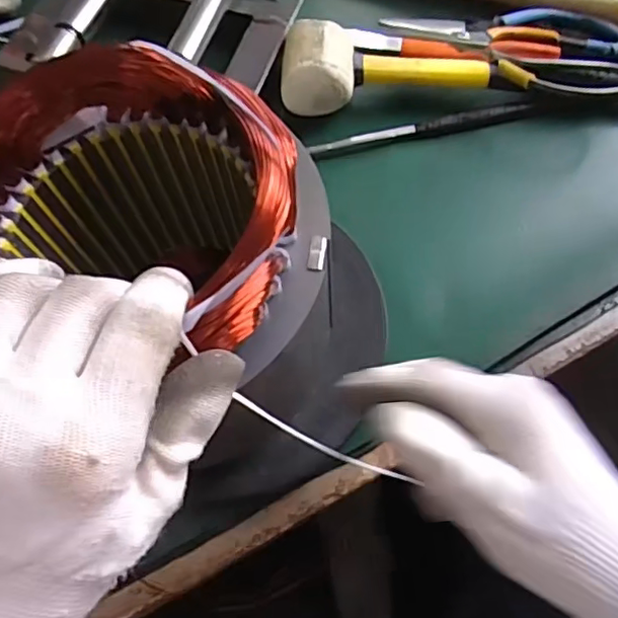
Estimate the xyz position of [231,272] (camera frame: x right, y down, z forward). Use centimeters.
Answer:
(-2.6, -1.2, 19.7)

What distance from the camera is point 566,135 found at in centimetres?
43.4

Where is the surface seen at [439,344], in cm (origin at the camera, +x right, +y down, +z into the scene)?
(7.8, 2.1, 36.0)

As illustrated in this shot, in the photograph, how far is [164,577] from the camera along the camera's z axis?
0.329 metres

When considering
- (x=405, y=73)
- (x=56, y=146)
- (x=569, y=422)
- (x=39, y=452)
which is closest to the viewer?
(x=39, y=452)

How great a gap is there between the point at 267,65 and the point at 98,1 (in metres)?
0.139

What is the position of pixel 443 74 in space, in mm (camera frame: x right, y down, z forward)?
(95, -166, 415)

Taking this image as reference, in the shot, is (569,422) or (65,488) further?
(569,422)

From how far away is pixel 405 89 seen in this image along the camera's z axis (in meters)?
0.468

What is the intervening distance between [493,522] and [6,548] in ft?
0.491

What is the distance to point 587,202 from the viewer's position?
0.409 m

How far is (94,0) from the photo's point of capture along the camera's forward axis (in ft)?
1.441

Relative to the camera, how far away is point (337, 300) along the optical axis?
1.198ft

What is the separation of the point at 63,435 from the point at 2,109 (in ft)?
0.459

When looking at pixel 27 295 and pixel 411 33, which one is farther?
pixel 411 33

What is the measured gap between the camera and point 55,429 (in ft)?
0.522

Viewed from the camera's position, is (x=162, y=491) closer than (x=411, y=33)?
Yes

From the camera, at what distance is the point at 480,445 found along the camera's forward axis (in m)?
0.218

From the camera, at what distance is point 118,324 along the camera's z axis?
0.172m

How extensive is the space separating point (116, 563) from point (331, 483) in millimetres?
182

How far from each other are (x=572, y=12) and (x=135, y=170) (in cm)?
38.4

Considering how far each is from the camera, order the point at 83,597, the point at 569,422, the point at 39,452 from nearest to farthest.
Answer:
the point at 39,452 → the point at 83,597 → the point at 569,422

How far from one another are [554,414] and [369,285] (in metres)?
0.169
